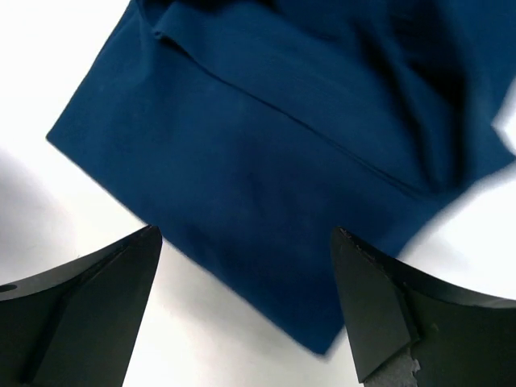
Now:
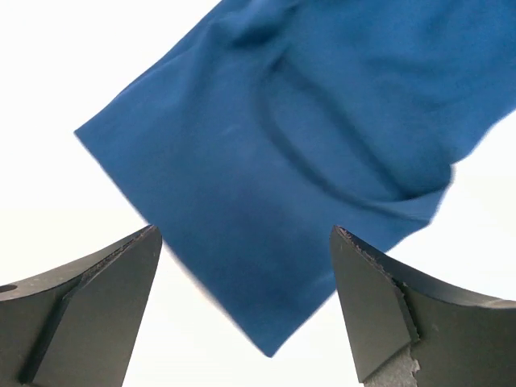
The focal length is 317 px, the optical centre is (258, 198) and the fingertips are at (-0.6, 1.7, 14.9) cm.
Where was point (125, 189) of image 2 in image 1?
[110, 188]
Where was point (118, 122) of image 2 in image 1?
[85, 113]
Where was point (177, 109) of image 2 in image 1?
[146, 81]
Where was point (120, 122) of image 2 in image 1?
[87, 112]
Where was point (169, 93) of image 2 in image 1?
[135, 63]
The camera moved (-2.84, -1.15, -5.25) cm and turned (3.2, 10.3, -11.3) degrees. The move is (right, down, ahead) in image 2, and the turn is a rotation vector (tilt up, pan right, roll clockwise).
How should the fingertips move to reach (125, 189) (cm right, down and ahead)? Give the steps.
Same point in image 1: (110, 188)
Lens distortion: small
With the camera's turn undone = (110, 188) rotated by (-3.2, -10.3, 11.3) degrees = (38, 168)
Parallax in x = 38 − 125 = -87 px
Pixels from centre = 38 − 258 = -220 px
Depth = (focal length × move right − pixels from centre × move ahead) ÷ parallax = (317 × (-2.84) − (-220) × (-5.25)) ÷ (-87) = (-900.28 − 1155) ÷ (-87) = -2055.28 ÷ (-87) = 23.6 cm
Right of the camera = (x − centre x) × depth ÷ focal length = (125 − 258) × 23.6 ÷ 317 = -9.9 cm
Down from the camera = (y − centre y) × depth ÷ focal length = (189 − 198) × 23.6 ÷ 317 = -0.7 cm
From the fingertips = (right, down, depth) − fingertips = (-9.9, -0.7, 23.6) − (-0.6, 1.7, 14.9) = (-9.3, -2.4, 8.7) cm
Between the fingers? no
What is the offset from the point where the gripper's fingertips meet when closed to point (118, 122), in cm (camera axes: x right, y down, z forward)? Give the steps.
Same point in image 1: (85, 113)
Lens distortion: small
With the camera's turn undone = (85, 113) rotated by (-3.2, -10.3, 11.3) degrees = (28, 81)
Parallax in x = 28 − 118 = -90 px
Pixels from centre = 28 − 258 = -230 px
Depth = (focal length × move right − pixels from centre × move ahead) ÷ parallax = (317 × (-2.84) − (-230) × (-5.25)) ÷ (-90) = (-900.28 − 1207.5) ÷ (-90) = -2107.78 ÷ (-90) = 23.4 cm
Right of the camera = (x − centre x) × depth ÷ focal length = (118 − 258) × 23.4 ÷ 317 = -10.3 cm
Down from the camera = (y − centre y) × depth ÷ focal length = (122 − 198) × 23.4 ÷ 317 = -5.6 cm
From the fingertips = (right, down, depth) − fingertips = (-10.3, -5.6, 23.4) − (-0.6, 1.7, 14.9) = (-9.7, -7.3, 8.5) cm
Between the fingers? no
